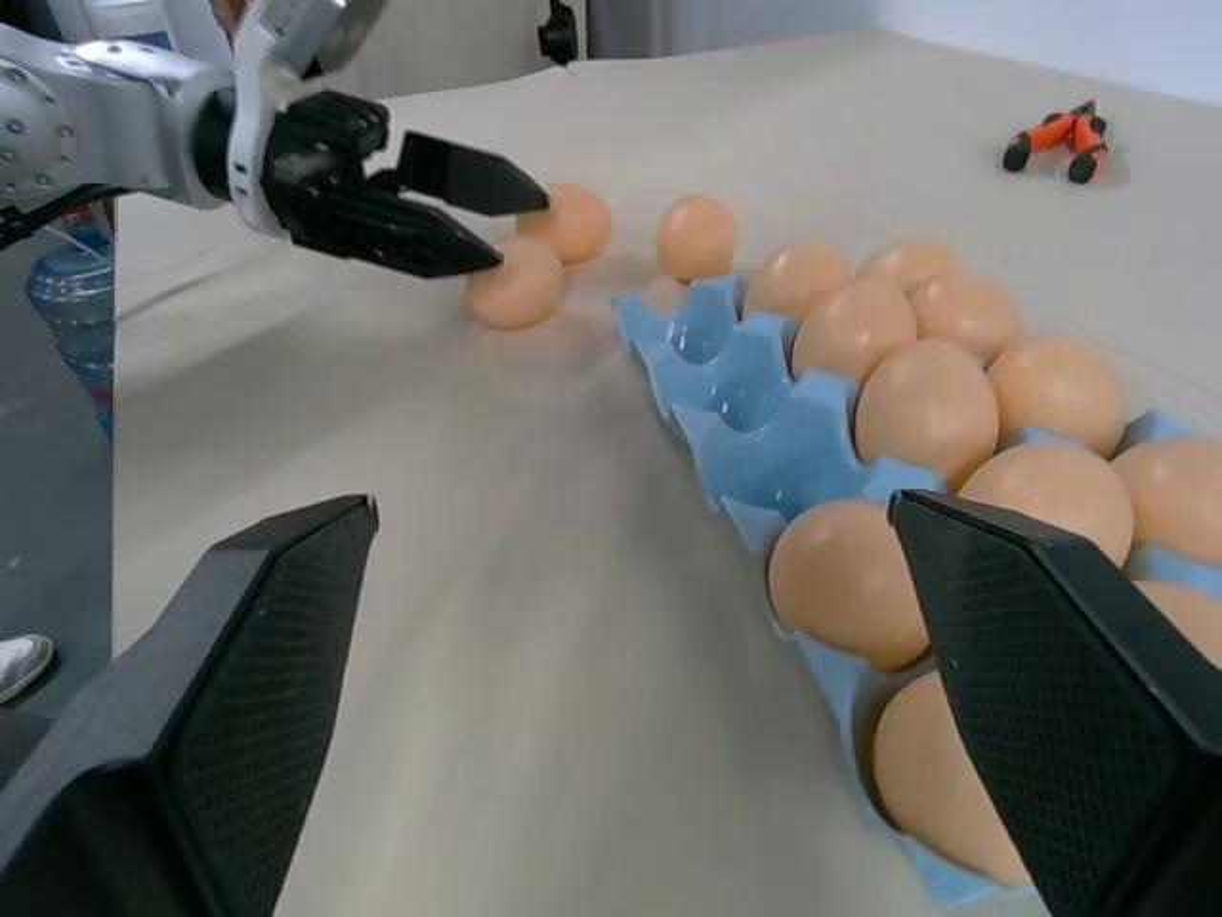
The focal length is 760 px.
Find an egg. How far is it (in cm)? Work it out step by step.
Position in the image: (842, 591)
Edge pixels: (816, 509), (862, 655)
Size in the image = sqrt((862 - 816)^2 + (655 - 509)^2) = 153 px
Actual size ≈ 3.8 cm
Depth = focal length * actual size / size in the image = 760 * 3.8 / 153 = 18.9 cm
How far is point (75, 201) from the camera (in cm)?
32.1
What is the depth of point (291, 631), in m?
0.074
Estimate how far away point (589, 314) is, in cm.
36.8
